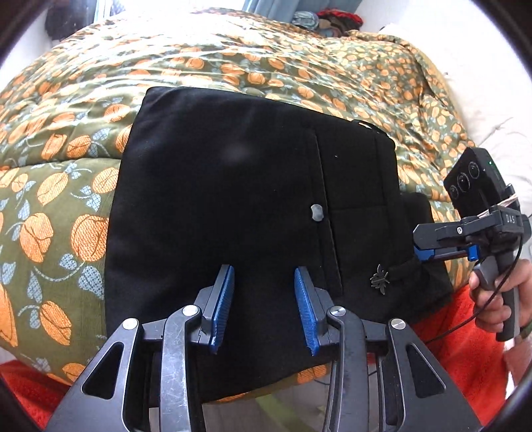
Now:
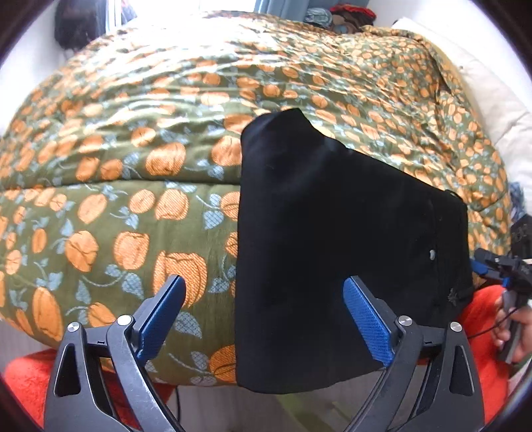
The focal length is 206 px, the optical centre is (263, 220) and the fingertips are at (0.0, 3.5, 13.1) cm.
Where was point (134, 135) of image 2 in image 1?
[107, 111]
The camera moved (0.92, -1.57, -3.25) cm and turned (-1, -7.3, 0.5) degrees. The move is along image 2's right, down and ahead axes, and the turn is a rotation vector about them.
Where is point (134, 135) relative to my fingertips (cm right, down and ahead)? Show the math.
In image 1: (107, 111)
Lens distortion: too large to triangulate
Depth by eye: about 21.3 cm
Right of the camera: about -16.9 cm
Down from the camera: about -11.1 cm
Offset = (right, down, depth) - fingertips = (-16.9, -11.1, 21.3) - (0.0, 3.5, 13.1) = (-16.9, -14.6, 8.2) cm
Between the fingers? no
